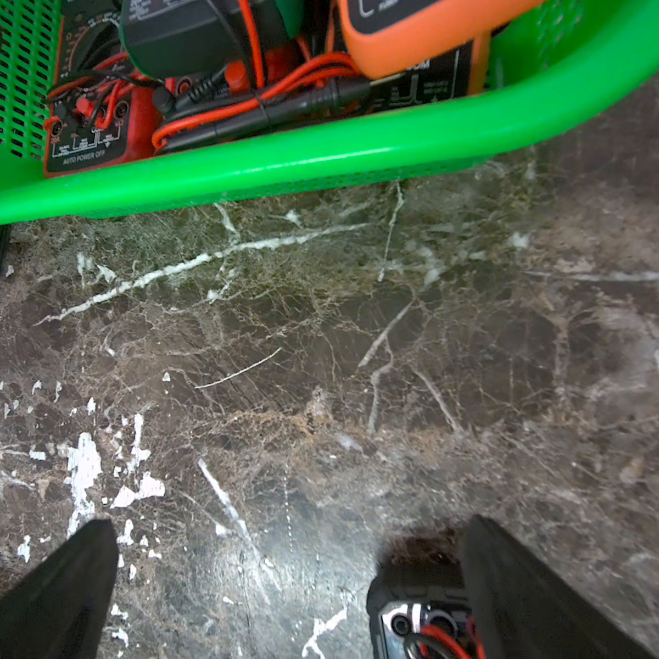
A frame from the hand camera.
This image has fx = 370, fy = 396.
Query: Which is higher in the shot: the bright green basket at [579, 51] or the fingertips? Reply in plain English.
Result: In the shot, the bright green basket at [579, 51] appears higher than the fingertips.
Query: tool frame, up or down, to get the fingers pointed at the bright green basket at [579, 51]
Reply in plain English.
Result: To aim directly at the bright green basket at [579, 51], the end effector must shift, in its own frame, up.
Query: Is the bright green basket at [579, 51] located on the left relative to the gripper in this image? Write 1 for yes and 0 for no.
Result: 0
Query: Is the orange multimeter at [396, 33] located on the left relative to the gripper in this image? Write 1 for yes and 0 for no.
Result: 0
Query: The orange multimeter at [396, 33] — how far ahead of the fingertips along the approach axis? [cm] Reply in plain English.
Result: The remaining forward travel before the fingers are even with the orange multimeter at [396, 33] is 8.7 centimeters.
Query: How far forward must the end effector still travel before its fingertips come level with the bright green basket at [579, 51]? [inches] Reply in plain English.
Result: For the fingertips to be even with the bright green basket at [579, 51], the arm must advance 2.4 inches.
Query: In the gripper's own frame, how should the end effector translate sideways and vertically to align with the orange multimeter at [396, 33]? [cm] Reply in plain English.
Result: The sideways and vertical offset from the gripper's axis to the orange multimeter at [396, 33] is 3.5 centimeters to the right and 11.5 centimeters up.
